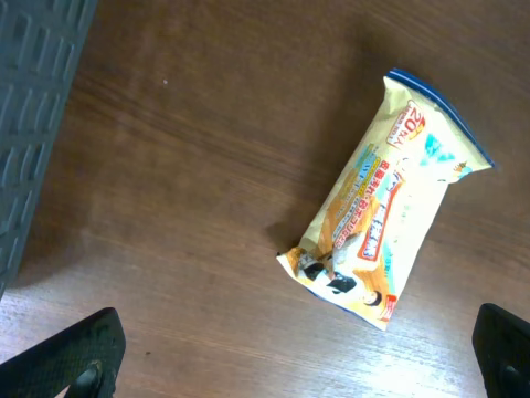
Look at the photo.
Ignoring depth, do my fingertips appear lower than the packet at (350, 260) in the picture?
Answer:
yes
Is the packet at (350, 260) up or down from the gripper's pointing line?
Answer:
down
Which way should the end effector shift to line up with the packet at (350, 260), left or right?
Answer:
right
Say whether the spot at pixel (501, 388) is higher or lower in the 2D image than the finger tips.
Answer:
lower
